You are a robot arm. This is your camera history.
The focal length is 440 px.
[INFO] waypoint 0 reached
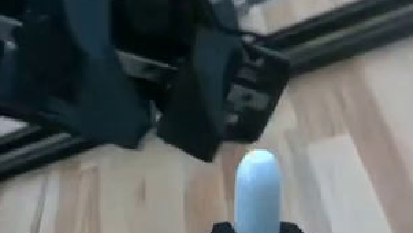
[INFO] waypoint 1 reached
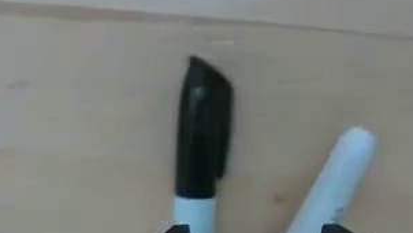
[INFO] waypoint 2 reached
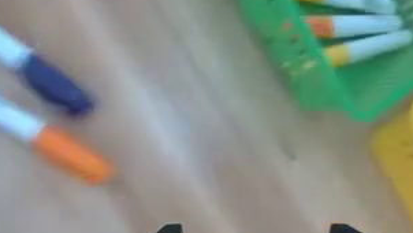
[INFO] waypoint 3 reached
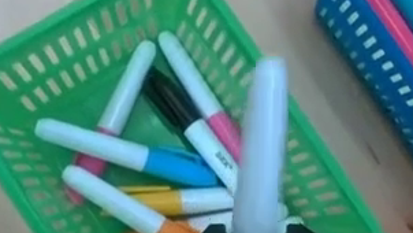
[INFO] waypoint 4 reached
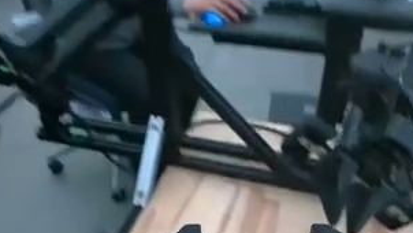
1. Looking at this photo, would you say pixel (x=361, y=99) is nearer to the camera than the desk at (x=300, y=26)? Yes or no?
yes
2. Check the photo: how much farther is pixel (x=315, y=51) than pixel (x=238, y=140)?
~0.242 meters
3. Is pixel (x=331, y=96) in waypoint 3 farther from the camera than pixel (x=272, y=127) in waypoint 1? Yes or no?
yes
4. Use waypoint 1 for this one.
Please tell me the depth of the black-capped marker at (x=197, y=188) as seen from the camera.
~0.124 meters
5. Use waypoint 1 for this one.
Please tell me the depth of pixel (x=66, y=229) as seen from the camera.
~0.137 meters
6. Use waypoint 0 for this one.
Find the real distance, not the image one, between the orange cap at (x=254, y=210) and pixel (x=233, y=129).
~0.168 meters
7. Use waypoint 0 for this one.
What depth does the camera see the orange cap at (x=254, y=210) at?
~0.094 meters
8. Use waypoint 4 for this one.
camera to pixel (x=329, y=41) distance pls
~1.060 meters
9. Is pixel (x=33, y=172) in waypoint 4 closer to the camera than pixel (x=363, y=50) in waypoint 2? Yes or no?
no
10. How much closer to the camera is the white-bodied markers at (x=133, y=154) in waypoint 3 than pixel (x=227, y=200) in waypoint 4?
0.535 meters
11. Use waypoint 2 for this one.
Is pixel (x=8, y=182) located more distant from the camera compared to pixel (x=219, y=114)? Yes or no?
no
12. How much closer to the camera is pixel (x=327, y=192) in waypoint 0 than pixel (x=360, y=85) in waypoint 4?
0.140 meters
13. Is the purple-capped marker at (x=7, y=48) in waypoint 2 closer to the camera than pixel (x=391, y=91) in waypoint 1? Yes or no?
no
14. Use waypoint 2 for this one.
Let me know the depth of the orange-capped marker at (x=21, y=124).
~0.200 meters
